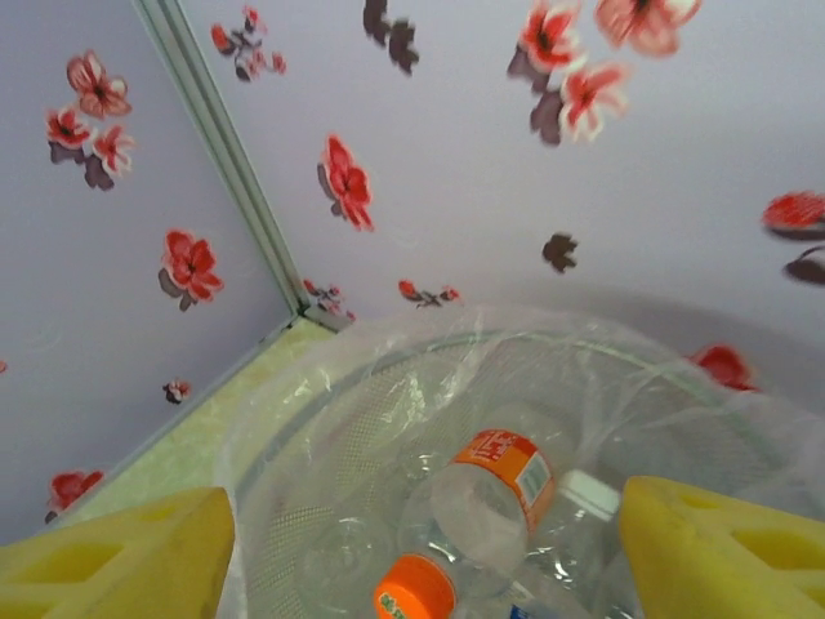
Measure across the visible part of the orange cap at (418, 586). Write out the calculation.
True size ≈ 3.1 cm
Edge pixels: (378, 586), (453, 586)
Apparent size = 453 - 378 = 75 px
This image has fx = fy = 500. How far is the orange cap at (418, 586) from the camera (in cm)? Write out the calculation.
Depth = focal length * true size / apparent size = 500 * 3.1 / 75 = 20.7 cm
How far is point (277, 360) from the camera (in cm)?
73.0
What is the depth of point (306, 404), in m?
0.270
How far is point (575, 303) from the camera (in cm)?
46.1
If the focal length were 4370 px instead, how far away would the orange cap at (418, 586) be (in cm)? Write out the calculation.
Depth = focal length * true size / apparent size = 4370 * 3.1 / 75 = 180.6 cm
